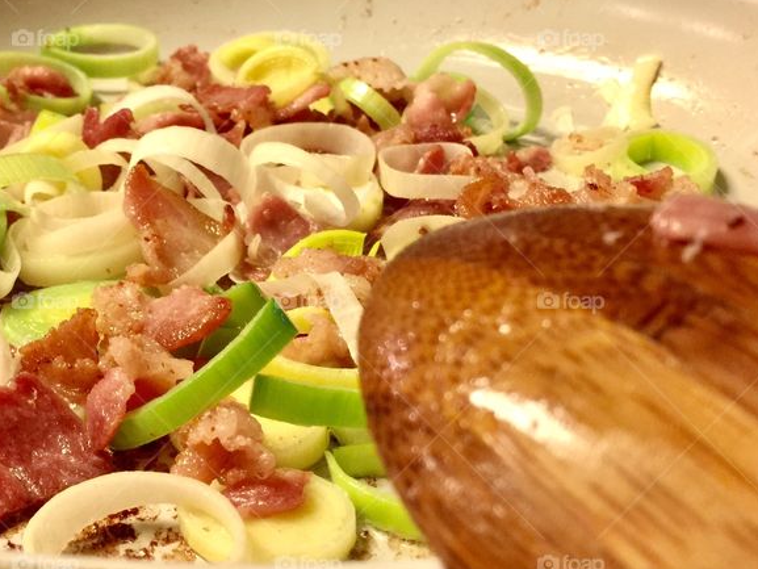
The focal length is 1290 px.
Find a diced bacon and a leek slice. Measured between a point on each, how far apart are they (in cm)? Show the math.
Diced bacon: at (29, 444), depth ≈ 19.7 cm
Leek slice: at (209, 380), depth ≈ 19.6 cm
Offset in the image plane ≈ 2.9 cm
Depth offset = 19.7 − 19.6 = 0.1 cm
Straight-line distance = √(offset in the image plane² + depth offset²) = √(2.9² + 0.1²) = 2.9 cm
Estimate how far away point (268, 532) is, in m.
0.19
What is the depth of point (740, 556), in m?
0.13
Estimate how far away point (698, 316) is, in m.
0.14
